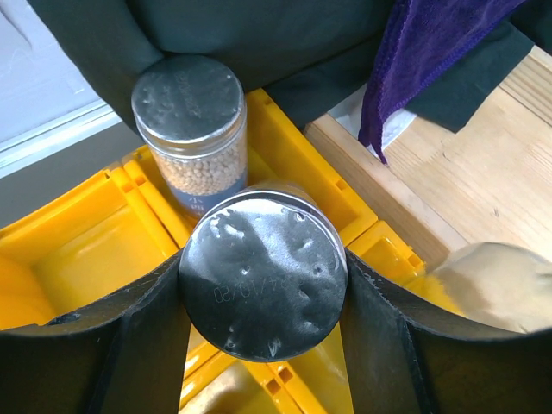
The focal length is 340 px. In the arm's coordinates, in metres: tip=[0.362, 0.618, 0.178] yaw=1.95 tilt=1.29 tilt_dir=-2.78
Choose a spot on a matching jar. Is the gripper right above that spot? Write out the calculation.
Matching jar: pixel (191, 130)
Going straight down, the gripper lands at: (267, 255)
Offset right in the picture ≈ -0.037 m
Offset up in the picture ≈ 0.060 m
Picture right, in the arm's axes = (cos(yaw), sin(yaw)) = (cos(1.95), sin(1.95)) = (-0.370, 0.929)
Picture up, in the arm's axes = (-sin(yaw), cos(yaw)) = (-0.929, -0.370)
Move = offset right * picture right + offset up * picture up = -0.037 * (-0.370, 0.929) + 0.060 * (-0.929, -0.370) = (-0.042, -0.057) m
Goal = tip + move = (0.362, 0.618) + (-0.042, -0.057) = (0.320, 0.561) m
Distance to move = sqrt((-0.042)^2 + (-0.057)^2) = 0.071 m
Lined up (within 0.02 m)? 0.071 >= 0.02, so no
